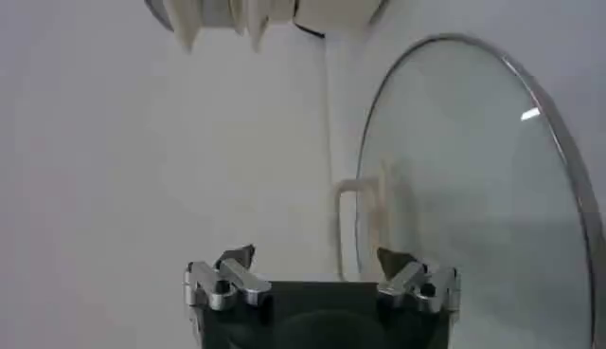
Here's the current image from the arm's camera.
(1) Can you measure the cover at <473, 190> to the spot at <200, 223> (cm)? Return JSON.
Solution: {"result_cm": 44.3}
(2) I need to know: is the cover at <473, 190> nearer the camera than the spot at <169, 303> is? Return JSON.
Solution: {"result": true}
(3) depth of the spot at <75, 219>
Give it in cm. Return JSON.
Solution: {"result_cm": 49.8}
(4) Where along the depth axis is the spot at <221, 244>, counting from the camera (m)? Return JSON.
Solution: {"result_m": 0.527}
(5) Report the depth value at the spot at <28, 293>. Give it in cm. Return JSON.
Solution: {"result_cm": 48.0}
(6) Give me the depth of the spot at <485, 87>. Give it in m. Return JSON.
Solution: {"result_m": 0.174}
